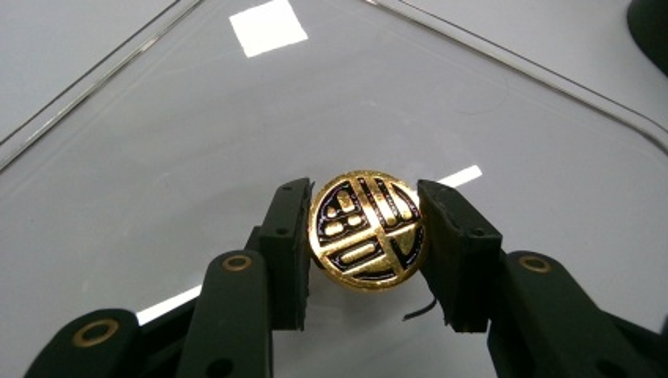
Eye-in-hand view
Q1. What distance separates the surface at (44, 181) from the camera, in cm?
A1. 12.6 centimetres, roughly.

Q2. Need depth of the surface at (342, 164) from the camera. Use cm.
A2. It's roughly 13.9 centimetres from the lens.

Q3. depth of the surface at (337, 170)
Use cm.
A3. Maybe 13.7 centimetres.

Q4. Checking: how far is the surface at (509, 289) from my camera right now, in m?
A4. That's 0.066 metres.

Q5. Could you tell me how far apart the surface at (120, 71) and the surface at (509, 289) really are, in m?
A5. Around 0.167 metres, point to point.

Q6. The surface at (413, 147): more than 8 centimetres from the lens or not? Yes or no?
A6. yes

